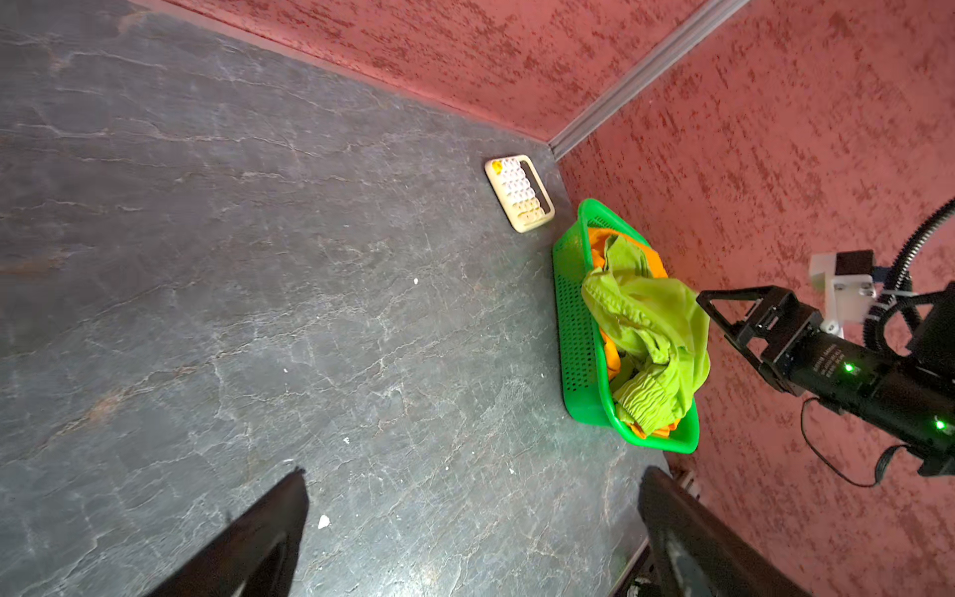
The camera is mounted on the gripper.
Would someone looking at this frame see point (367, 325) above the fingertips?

Yes

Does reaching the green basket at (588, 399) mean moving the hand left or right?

Right

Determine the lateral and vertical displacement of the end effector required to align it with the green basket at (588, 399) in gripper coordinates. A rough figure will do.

Right by 16 cm, down by 24 cm

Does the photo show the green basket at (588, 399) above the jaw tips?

Yes

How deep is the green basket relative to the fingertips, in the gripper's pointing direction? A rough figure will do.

29 cm

